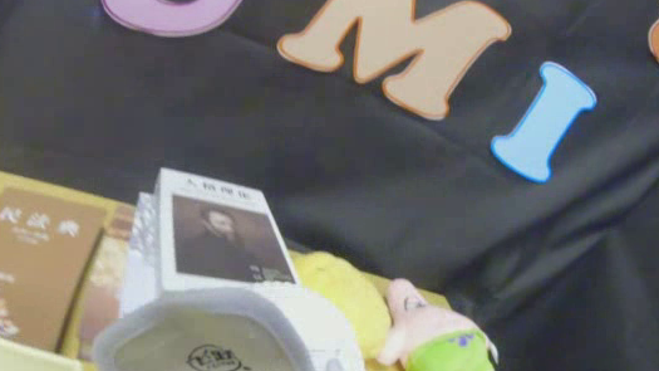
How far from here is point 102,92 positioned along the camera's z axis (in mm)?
705

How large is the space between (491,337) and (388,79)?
882 mm

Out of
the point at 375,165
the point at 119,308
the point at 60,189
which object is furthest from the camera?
the point at 375,165

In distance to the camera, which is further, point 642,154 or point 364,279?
point 642,154

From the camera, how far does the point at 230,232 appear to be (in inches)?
20.44

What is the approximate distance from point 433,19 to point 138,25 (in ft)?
1.79

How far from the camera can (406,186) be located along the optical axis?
89.4 centimetres

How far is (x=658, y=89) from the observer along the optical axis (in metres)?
0.83

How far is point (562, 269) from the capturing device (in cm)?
101.1

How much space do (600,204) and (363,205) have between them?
2.142 ft

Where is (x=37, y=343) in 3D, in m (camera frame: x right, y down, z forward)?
(-0.281, 0.141, 0.289)

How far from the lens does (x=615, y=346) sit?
79.7 centimetres

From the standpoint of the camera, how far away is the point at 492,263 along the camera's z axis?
97.6cm

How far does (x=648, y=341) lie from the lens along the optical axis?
0.73 meters

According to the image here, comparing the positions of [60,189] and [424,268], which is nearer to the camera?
[60,189]

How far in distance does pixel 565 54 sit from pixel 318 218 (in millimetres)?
718

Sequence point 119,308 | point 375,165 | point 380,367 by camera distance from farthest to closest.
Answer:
point 375,165, point 380,367, point 119,308

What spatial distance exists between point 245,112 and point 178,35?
0.744 ft

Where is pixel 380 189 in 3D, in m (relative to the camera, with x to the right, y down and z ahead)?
(0.110, 0.007, 0.891)

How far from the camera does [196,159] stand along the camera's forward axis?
0.81 m

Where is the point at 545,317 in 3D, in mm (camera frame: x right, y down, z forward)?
(642, 409, 1035)

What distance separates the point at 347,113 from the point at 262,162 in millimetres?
200

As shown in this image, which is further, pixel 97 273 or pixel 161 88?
pixel 161 88
